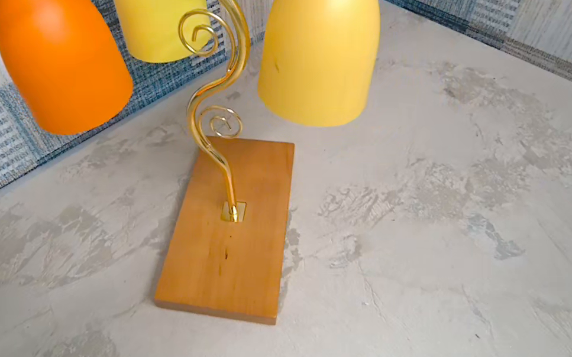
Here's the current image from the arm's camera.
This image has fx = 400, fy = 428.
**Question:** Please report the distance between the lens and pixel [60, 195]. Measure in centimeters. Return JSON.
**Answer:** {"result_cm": 47}

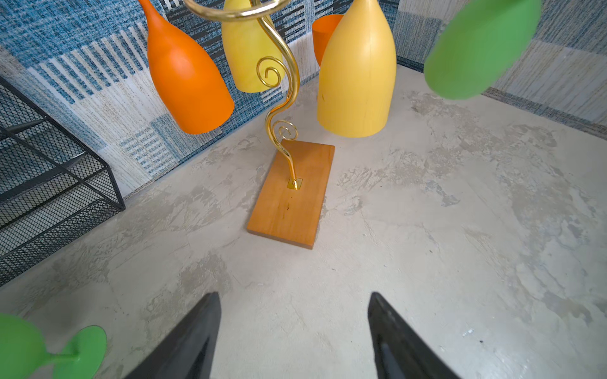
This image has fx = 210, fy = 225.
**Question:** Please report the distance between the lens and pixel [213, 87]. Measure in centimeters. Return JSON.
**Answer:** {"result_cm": 26}

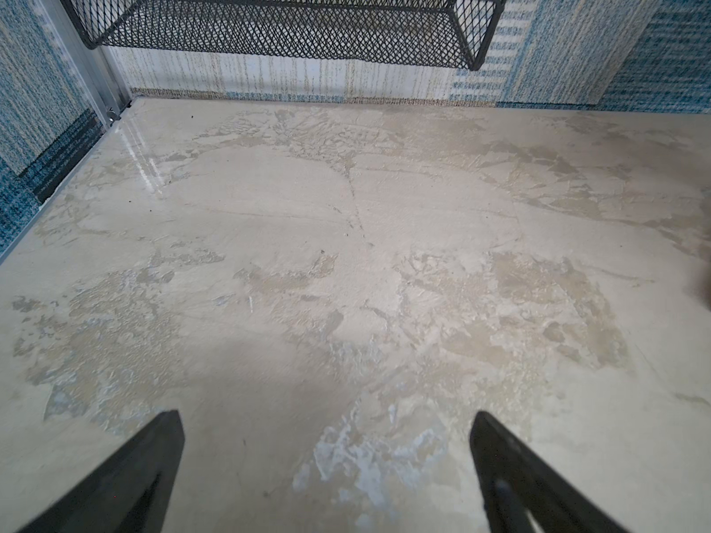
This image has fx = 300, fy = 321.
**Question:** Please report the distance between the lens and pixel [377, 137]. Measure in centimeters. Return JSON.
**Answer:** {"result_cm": 32}

